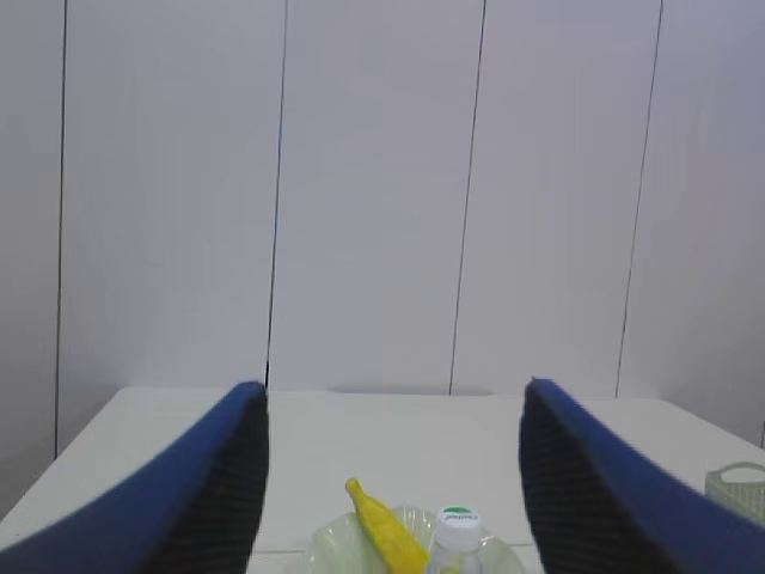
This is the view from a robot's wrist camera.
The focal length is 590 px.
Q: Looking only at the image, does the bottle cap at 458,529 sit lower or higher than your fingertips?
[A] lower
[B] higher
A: [A] lower
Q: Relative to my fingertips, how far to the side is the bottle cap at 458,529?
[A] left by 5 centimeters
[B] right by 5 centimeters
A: [B] right by 5 centimeters
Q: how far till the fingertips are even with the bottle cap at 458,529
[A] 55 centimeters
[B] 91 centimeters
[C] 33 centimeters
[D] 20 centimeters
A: [D] 20 centimeters
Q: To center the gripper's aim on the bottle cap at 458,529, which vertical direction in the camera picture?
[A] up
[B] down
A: [B] down
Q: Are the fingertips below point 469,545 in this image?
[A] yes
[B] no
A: [B] no
